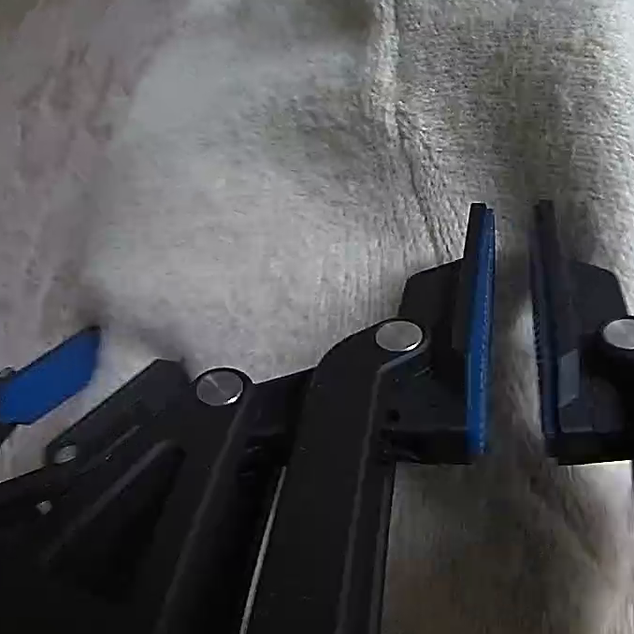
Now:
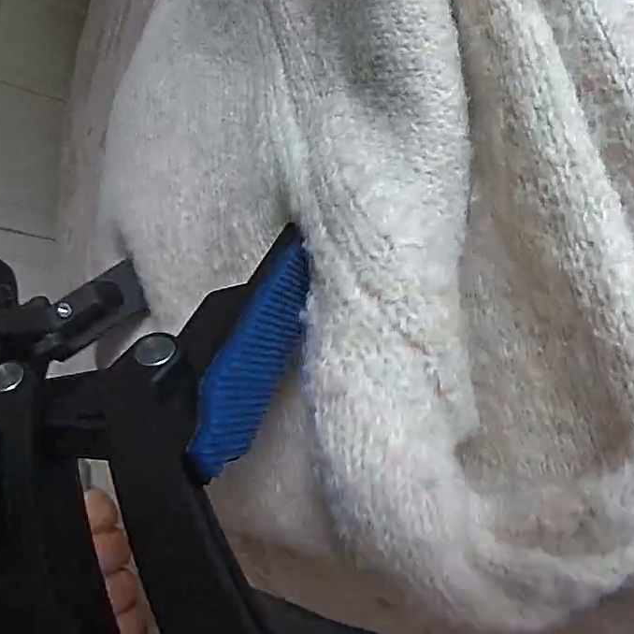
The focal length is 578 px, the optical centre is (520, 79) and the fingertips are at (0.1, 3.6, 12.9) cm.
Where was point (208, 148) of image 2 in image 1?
[300, 305]
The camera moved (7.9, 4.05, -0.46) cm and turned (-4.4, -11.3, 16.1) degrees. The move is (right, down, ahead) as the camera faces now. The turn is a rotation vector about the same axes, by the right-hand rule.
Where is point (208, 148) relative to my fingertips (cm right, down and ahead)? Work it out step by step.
Match in image 1: (300, 305)
Lens distortion: too large to triangulate
Estimated depth ≈ 14.7 cm
Right of the camera ≈ -8.9 cm
Down from the camera ≈ 2.0 cm
From the fingertips = (right, down, depth) - fingertips = (-8.9, 2.0, 14.7) - (0.1, 3.6, 12.9) = (-9.0, -1.6, 1.8) cm
Between the fingers? no
